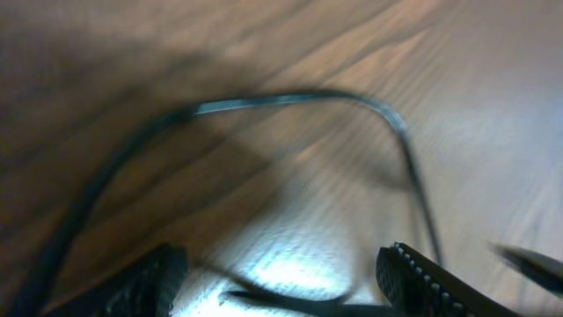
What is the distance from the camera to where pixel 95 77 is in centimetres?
9.0

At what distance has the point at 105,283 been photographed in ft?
0.208

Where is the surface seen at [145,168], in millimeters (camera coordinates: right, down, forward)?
(-47, 3, 96)

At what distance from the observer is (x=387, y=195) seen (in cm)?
14.9

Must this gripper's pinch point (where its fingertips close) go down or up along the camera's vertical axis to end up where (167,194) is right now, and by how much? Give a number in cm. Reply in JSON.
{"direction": "up", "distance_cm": 2.1}

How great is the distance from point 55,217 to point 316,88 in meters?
0.106

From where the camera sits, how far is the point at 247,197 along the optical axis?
113 millimetres

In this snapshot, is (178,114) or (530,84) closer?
(178,114)

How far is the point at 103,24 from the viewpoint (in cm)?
9.1

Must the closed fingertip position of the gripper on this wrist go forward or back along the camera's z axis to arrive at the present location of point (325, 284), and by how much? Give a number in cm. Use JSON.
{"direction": "forward", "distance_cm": 3.4}

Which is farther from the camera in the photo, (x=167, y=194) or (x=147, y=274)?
(x=167, y=194)

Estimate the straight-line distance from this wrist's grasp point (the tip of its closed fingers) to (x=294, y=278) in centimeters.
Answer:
3.2

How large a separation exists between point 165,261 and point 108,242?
0.020 metres

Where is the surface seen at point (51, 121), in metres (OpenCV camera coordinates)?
(-0.069, -0.011, 0.084)

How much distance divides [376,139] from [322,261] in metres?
0.066

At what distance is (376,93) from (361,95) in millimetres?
11

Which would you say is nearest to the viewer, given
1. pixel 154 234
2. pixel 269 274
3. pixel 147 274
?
pixel 147 274

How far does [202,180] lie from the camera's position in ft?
0.344

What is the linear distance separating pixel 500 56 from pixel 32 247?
283 millimetres

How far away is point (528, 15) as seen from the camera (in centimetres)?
22.9

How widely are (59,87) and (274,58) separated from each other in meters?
0.075

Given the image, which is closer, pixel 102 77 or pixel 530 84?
pixel 102 77

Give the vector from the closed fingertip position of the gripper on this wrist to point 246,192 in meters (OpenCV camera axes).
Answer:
(-0.014, -0.021, 0.017)

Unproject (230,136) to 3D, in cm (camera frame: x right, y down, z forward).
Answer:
(-2.1, -0.8, 11.0)

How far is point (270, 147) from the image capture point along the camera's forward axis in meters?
0.118

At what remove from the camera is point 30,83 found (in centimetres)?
8.2

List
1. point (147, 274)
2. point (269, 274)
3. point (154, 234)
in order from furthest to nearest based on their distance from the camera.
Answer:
point (269, 274)
point (154, 234)
point (147, 274)
